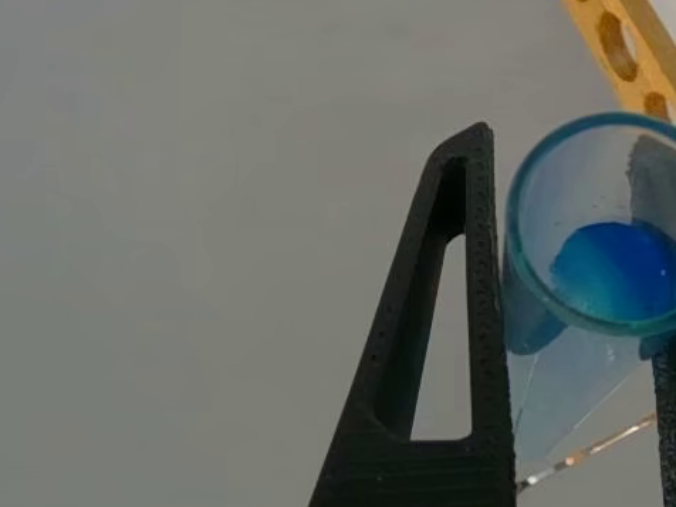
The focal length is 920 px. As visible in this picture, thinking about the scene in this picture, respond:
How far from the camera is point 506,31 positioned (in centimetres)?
48.3

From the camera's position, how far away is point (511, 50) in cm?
48.0

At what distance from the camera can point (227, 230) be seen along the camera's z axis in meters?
0.476

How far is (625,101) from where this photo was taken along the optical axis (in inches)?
10.65

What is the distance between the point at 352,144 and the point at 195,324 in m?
0.119

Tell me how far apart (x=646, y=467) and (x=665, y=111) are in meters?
0.221

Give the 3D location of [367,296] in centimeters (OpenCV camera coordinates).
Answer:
(1.6, 2.0, 45.8)

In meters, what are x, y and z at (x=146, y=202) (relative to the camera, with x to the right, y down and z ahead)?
(-0.094, -0.027, 0.485)

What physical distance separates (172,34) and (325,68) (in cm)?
8.5

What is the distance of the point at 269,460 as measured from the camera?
0.445 metres

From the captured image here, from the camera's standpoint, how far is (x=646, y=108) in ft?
0.858

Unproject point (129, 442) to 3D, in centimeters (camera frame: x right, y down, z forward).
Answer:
(-9.4, 8.7, 45.7)

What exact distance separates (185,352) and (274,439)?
0.200ft

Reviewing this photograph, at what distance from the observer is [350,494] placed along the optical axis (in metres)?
0.080

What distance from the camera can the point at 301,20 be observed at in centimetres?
50.0

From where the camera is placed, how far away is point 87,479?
1.494 ft

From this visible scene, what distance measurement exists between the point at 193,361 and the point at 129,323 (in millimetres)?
38
